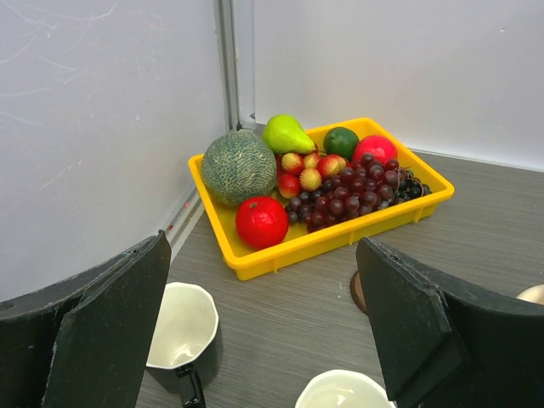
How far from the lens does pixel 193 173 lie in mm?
536

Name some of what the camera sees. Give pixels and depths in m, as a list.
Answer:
- dark mug (183, 331): 0.359 m
- pale blue mug (344, 393): 0.268 m

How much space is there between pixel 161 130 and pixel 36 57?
224mm

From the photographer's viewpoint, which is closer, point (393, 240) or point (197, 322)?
point (197, 322)

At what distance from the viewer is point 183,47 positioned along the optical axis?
540 millimetres

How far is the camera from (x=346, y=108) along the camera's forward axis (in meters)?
0.707

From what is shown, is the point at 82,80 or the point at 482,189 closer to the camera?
the point at 82,80

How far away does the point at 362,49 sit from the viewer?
0.623m

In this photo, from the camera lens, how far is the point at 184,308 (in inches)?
13.47

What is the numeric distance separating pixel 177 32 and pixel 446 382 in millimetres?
570

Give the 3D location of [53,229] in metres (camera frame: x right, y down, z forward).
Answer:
(-0.240, 0.025, 0.361)

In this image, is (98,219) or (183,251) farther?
(183,251)

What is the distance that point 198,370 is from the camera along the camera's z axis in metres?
0.307

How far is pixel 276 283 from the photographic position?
1.509 feet

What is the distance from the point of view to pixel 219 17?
626 millimetres

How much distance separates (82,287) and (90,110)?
0.359 meters

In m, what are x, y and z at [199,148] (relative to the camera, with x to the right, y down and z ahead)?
(-0.146, -0.114, 0.665)

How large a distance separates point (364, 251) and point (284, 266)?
34.0 cm
